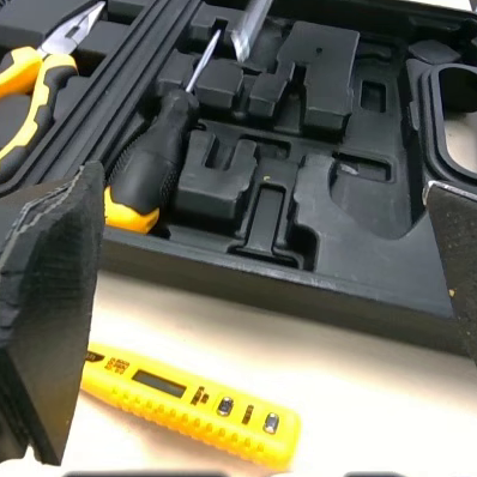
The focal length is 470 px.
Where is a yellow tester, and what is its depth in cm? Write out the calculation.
Pixel: (188, 396)
Endpoints: (180, 433), (202, 376)
Apparent size = sqrt((202 - 180)**2 + (433 - 376)**2) = 61 px
Physical size ~ 1.9 cm
Distance from the camera = focal length * physical size / apparent size = 470 * 1.9 / 61 = 14.6 cm
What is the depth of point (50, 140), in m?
0.20
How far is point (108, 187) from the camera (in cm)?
19.2
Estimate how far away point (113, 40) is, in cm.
25.4
